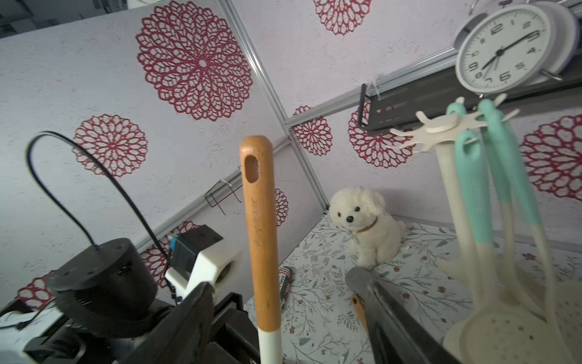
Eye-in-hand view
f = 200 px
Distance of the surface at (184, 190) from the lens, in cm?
About 69.4 centimeters.
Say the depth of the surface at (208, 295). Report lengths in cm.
Somewhere near 9.1 centimeters.
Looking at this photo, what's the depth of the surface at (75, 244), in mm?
It's roughly 549 millimeters from the lens.
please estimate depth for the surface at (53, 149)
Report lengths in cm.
Depth: 52.4 centimeters.
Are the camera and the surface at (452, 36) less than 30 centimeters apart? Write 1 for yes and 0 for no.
0
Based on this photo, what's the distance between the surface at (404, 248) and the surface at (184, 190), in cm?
71.9 centimeters or so.
